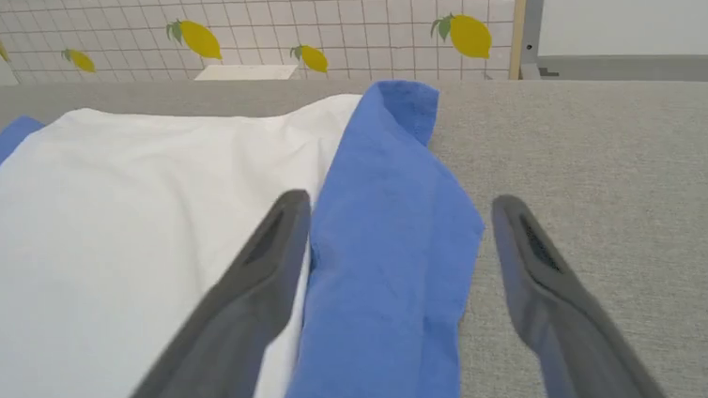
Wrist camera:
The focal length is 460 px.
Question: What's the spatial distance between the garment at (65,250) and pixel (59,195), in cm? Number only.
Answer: 5.8

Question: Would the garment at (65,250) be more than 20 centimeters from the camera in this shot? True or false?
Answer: True

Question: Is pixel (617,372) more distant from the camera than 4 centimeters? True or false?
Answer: True

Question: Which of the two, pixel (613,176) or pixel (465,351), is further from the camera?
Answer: pixel (613,176)

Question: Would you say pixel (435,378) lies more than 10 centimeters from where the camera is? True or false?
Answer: True

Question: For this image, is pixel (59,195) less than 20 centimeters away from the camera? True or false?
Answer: False

